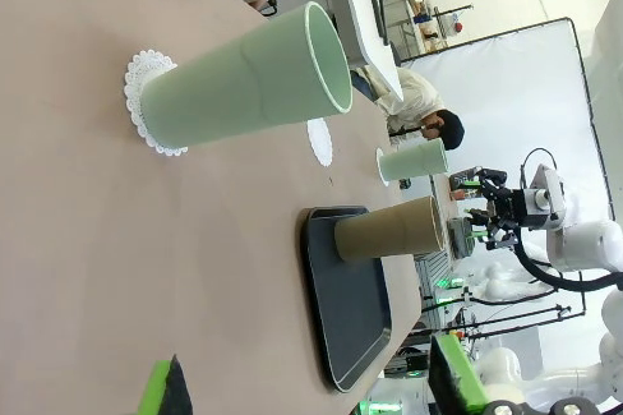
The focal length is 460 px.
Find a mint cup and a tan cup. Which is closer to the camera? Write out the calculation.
Mint cup: at (280, 74), depth ≈ 30.7 cm
Tan cup: at (407, 227), depth ≈ 65.7 cm
Depths: 30.7 < 65.7
Answer: mint cup
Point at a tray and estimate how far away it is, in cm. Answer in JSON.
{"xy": [345, 290], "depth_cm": 69.8}
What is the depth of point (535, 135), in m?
3.41
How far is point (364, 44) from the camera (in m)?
1.40
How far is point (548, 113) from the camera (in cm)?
336.7
